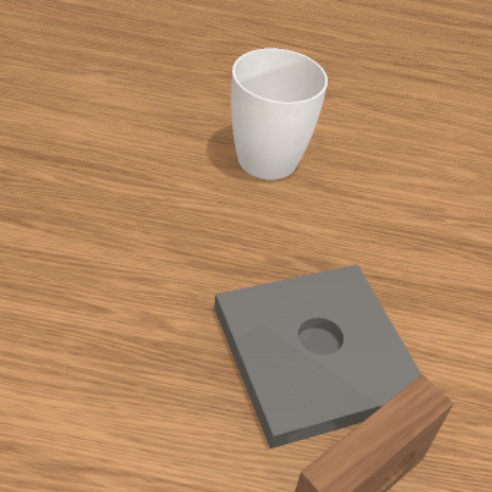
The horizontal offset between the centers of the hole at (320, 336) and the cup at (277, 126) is 0.22 m.
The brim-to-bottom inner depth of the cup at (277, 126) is 0.09 m.
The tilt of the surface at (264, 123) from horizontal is 86°.
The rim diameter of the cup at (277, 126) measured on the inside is 0.08 m.
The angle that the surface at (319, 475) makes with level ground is 0°.
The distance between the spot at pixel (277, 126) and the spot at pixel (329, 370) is 0.21 m.
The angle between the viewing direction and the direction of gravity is 44°.
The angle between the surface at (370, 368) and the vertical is 90°.
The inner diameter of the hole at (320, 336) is 0.03 m.
